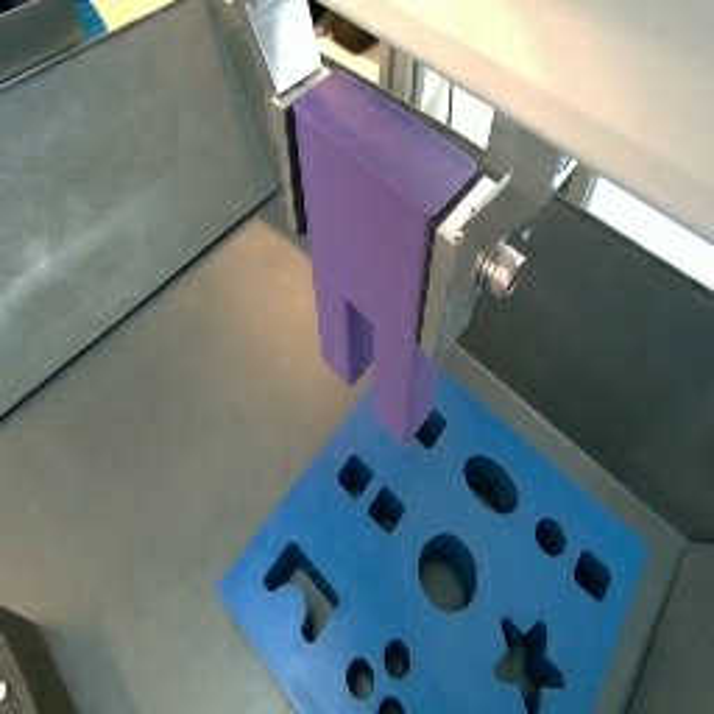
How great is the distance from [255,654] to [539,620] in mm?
211

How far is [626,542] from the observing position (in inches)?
12.64

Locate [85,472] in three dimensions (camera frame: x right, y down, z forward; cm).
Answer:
(-24.9, 8.2, 40.8)

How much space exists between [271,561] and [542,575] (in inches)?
7.72

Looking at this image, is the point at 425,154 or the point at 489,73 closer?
the point at 489,73

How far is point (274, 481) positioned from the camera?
0.40 meters

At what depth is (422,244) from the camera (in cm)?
11.5

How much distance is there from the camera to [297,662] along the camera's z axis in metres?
0.29

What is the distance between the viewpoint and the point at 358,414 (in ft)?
1.23

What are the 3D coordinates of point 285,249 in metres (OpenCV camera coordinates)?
(-0.079, -0.100, 0.542)

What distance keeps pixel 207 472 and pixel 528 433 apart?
1.007ft

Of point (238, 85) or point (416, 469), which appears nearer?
point (416, 469)

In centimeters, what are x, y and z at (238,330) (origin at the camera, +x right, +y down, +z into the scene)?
(-12.3, -2.2, 48.4)

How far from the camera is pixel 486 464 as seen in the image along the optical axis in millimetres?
361

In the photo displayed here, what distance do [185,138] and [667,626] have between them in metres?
0.61

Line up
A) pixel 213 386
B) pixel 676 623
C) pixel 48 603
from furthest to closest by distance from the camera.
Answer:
pixel 213 386
pixel 48 603
pixel 676 623

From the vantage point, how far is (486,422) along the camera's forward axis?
0.37 metres

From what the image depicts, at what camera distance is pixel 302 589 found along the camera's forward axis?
0.36 meters

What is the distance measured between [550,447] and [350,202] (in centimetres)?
35.5

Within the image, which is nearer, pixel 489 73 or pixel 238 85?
pixel 489 73

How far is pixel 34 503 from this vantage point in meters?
0.40

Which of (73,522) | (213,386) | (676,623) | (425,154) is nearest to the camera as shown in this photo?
(425,154)

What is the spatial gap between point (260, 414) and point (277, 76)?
1.082 feet
